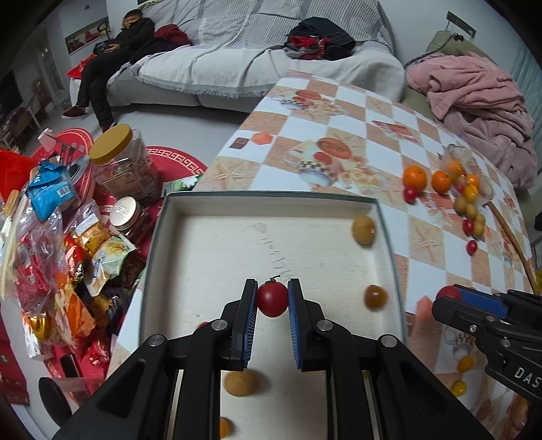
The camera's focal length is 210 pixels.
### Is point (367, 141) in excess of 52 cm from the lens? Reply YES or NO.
NO.

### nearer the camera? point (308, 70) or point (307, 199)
Point (307, 199).

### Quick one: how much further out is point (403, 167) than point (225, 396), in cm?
14.3 cm.

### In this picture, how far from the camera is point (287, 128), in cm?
28.8 cm.

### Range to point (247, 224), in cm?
20.4 cm.

